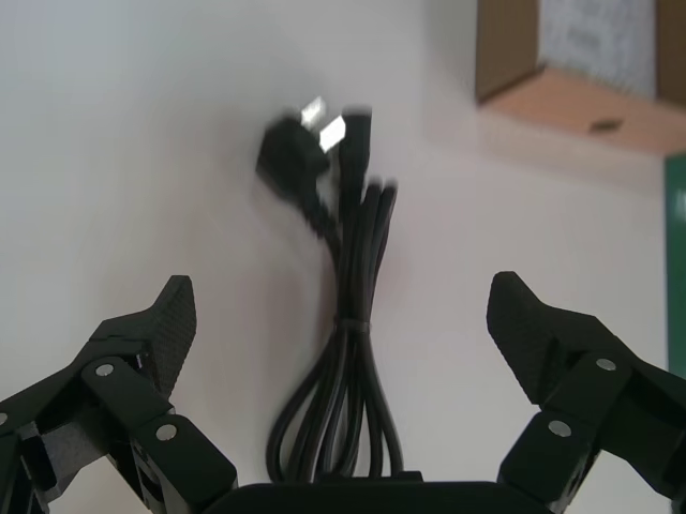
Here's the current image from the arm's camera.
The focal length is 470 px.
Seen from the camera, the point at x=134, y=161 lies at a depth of 19 centimeters.
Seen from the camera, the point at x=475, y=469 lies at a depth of 27 centimeters.
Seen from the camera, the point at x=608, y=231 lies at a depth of 35 centimeters.
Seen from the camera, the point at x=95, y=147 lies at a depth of 19 centimeters.
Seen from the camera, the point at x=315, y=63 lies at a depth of 24 centimeters.
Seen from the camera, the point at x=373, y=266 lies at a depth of 21 centimeters.
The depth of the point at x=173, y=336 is 12 centimeters.
